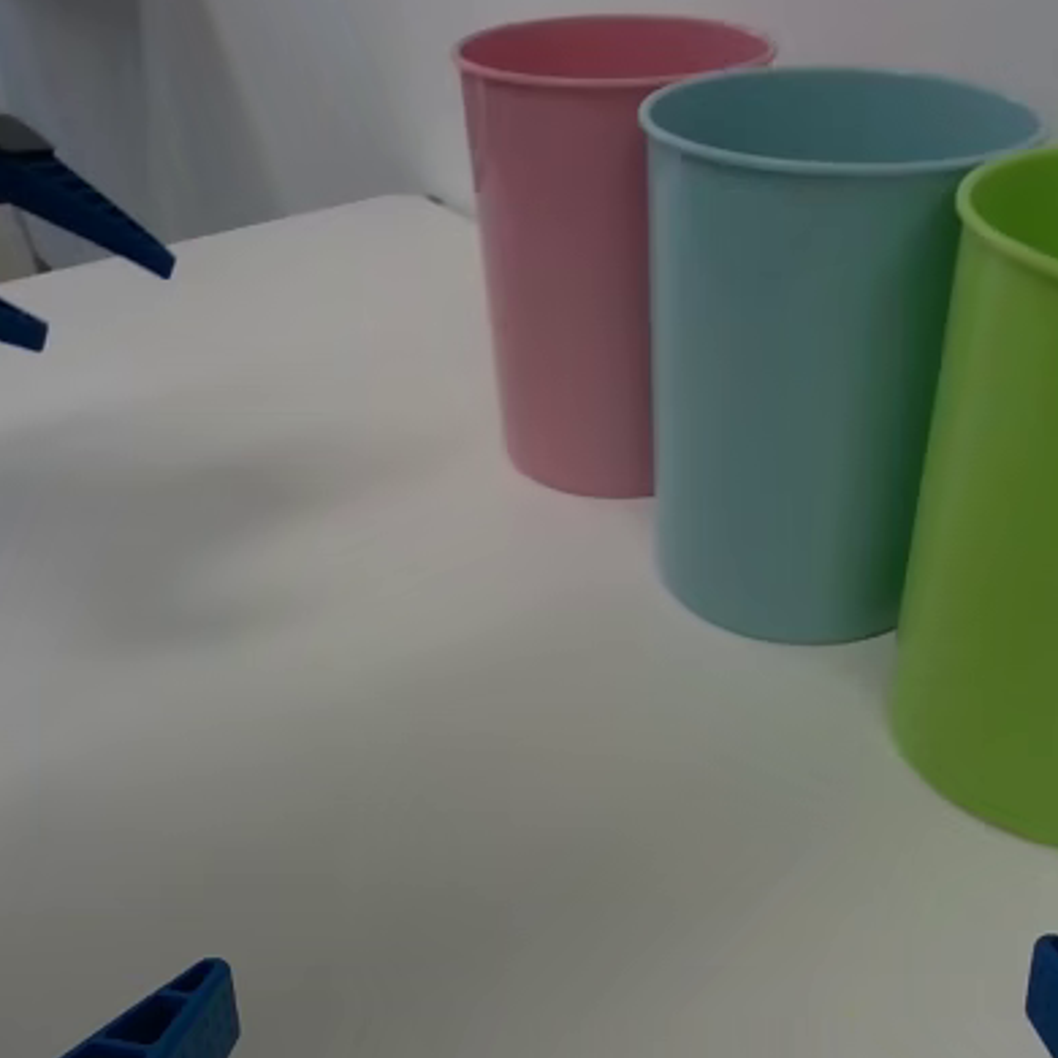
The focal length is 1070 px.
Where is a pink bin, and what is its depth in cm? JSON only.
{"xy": [581, 267], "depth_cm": 52.8}
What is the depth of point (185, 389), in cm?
73.7
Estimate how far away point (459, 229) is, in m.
0.988
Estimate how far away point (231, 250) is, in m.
0.949
